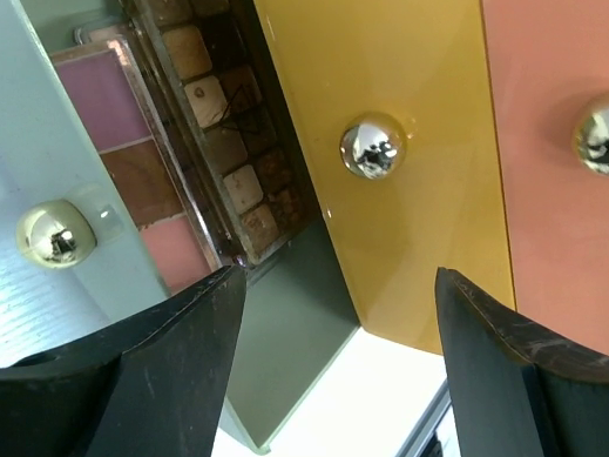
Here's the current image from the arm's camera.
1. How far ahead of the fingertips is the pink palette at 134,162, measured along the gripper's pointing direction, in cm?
4.4 centimetres
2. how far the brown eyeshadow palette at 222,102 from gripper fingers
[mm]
102 millimetres
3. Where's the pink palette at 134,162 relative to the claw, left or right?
left
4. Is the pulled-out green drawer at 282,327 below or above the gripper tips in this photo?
below
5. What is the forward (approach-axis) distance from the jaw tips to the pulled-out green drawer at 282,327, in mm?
22 millimetres
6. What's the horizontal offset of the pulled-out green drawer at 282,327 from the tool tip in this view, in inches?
left by 1.2 inches
